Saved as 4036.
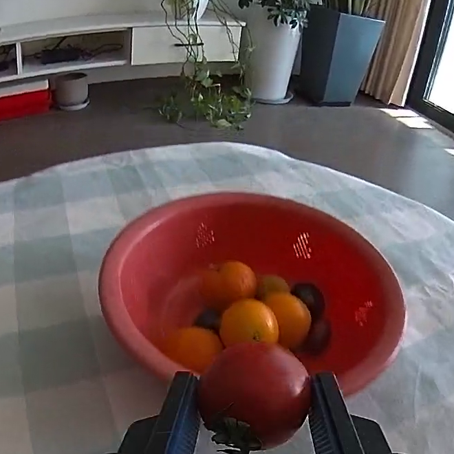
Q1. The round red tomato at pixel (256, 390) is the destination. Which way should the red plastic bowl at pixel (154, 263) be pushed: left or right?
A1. right

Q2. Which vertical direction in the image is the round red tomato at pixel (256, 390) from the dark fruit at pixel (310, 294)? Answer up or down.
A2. down

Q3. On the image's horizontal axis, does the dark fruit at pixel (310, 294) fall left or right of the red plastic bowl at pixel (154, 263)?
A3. right

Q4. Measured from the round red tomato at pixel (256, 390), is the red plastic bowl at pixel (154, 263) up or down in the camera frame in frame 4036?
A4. up

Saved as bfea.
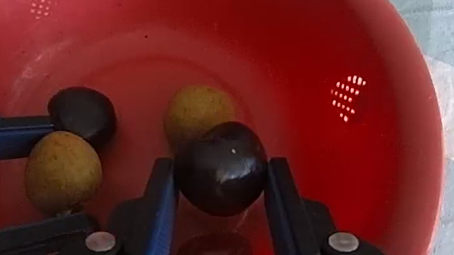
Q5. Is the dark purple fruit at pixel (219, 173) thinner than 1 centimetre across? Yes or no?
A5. no

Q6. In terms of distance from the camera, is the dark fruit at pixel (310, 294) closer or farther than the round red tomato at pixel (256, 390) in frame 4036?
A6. farther

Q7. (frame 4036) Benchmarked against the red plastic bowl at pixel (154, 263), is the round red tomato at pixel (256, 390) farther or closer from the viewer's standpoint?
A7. closer

